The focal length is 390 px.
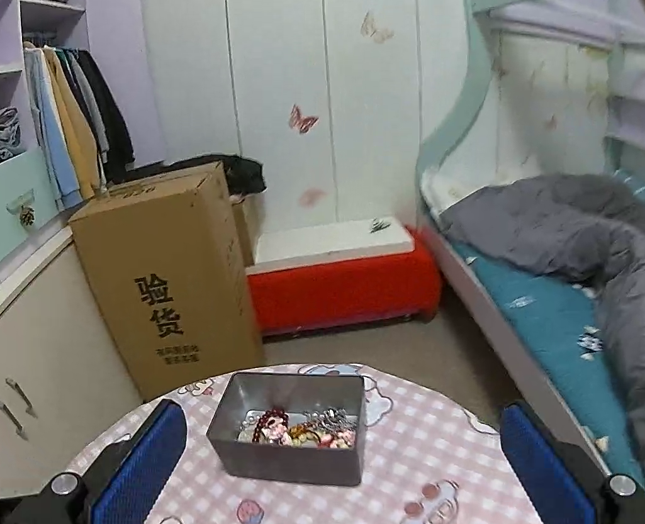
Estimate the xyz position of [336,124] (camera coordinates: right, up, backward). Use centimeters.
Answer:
(5.5, 59.9, -161.5)

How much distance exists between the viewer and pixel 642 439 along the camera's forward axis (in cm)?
48.9

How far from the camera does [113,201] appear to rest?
1.033 m

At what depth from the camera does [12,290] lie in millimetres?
733

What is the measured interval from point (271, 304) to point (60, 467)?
3.311 ft

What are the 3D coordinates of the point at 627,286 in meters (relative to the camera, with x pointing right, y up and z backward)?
(0.760, -0.044, -0.752)

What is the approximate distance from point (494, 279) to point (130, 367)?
1.265 meters

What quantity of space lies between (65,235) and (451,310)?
160.5 centimetres

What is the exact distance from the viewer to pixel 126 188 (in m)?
1.154

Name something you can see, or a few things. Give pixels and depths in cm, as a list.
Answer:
- grey metal tin [290, 460]: 32.5 cm

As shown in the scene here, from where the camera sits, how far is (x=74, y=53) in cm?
108.8

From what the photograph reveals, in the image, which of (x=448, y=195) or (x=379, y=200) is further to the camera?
(x=379, y=200)

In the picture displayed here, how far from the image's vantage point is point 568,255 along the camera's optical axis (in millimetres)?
1048

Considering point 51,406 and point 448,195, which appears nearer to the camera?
point 51,406

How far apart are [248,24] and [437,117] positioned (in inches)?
36.22

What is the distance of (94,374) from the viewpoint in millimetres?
1020

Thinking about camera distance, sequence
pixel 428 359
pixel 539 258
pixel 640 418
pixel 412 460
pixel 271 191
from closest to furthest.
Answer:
pixel 412 460
pixel 640 418
pixel 539 258
pixel 428 359
pixel 271 191

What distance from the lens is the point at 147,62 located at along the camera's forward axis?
135.2 cm
